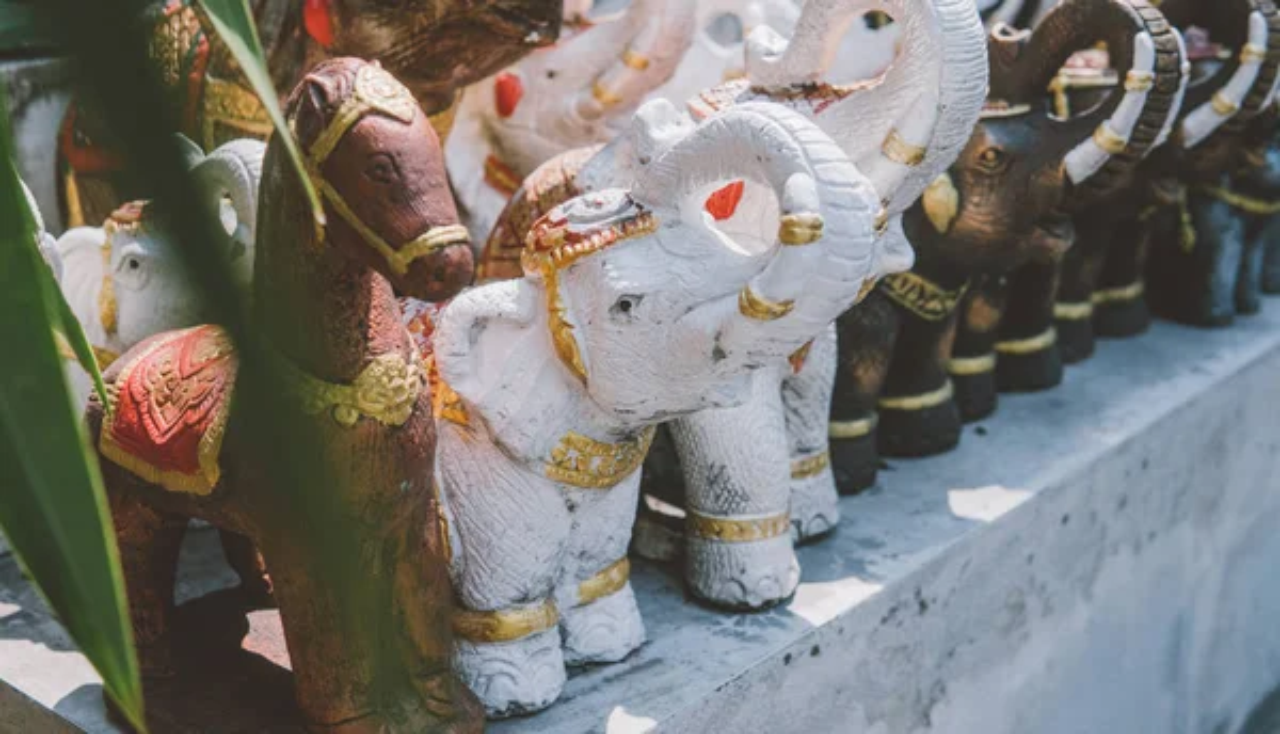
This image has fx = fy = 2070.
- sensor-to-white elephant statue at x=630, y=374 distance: 117.6 cm
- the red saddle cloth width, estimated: 8.9 cm
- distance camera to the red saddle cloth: 113.9 cm
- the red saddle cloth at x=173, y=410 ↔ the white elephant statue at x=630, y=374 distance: 25.4 cm
